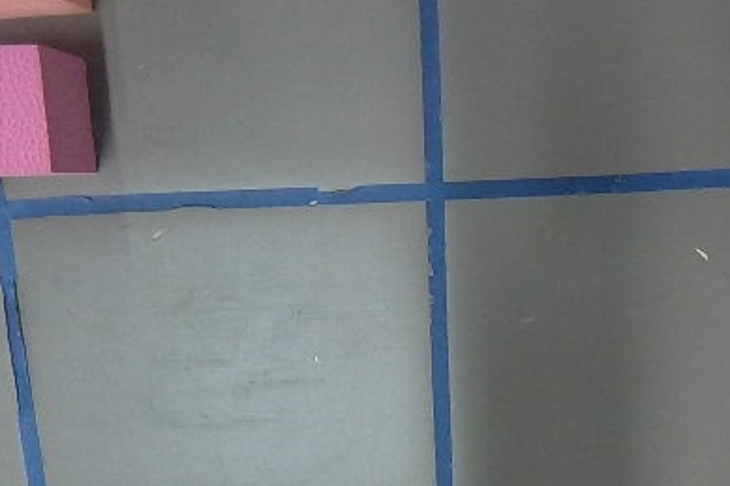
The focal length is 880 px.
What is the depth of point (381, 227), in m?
0.485
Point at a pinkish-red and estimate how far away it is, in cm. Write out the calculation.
Pixel: (2, 109)
Edges: (1, 46), (8, 177)
Size in pixels = sqrt((8 - 1)**2 + (177 - 46)**2) = 131 px
Physical size ~ 6.0 cm
Depth = focal length * physical size / size in pixels = 880 * 6.0 / 131 = 40.3 cm
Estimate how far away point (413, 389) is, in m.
0.506
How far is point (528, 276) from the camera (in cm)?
49.2
